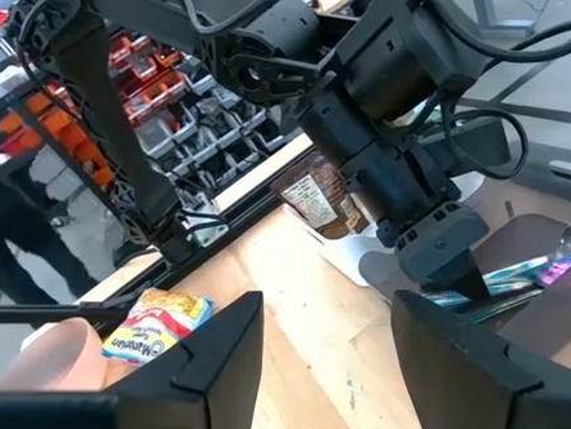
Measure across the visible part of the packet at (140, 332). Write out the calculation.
Physical size ≈ 12.8 cm
Edge pixels: (108, 356), (190, 295)
Size in the image = √((190 - 108)² + (356 - 295)²) = 102 px
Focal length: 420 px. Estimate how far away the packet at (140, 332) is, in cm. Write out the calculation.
Distance from the camera = focal length · physical size / size in the image = 420 · 12.8 / 102 = 52.7 cm
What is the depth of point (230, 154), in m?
2.27
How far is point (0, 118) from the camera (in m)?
2.35
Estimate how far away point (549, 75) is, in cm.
210.1
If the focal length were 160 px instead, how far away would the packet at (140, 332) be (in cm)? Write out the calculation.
Distance from the camera = focal length · physical size / size in the image = 160 · 12.8 / 102 = 20.1 cm
